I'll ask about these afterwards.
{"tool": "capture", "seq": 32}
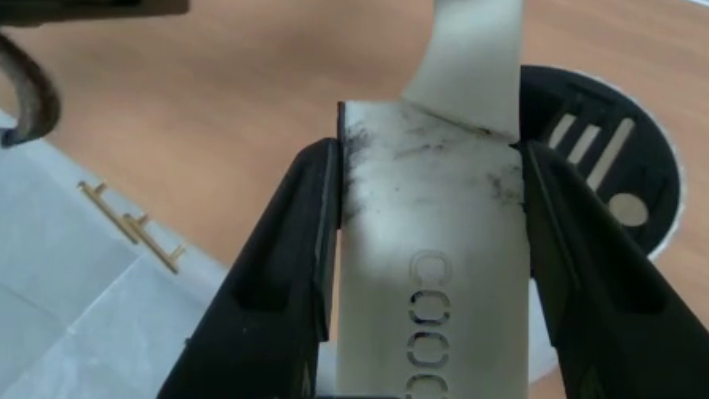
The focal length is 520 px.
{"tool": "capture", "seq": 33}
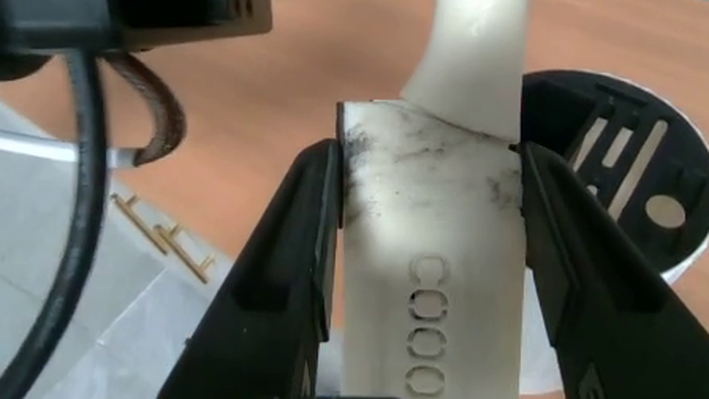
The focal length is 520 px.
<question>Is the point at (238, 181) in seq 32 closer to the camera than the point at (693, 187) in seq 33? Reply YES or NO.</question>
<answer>NO</answer>
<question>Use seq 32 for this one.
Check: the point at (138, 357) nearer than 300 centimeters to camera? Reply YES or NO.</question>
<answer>YES</answer>
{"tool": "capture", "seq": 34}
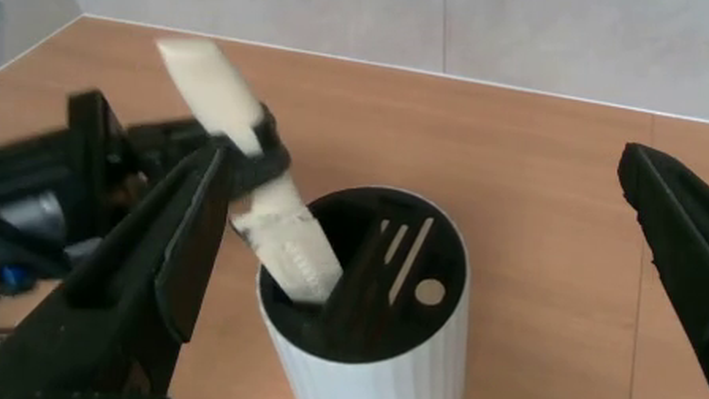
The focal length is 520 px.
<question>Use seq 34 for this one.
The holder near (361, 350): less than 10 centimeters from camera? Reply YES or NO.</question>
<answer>NO</answer>
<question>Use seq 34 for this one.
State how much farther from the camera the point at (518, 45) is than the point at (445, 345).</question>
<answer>about 33.9 centimeters</answer>
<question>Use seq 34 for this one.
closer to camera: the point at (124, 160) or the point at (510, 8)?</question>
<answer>the point at (124, 160)</answer>
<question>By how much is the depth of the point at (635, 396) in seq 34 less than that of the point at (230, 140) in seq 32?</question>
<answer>11.4 centimeters</answer>
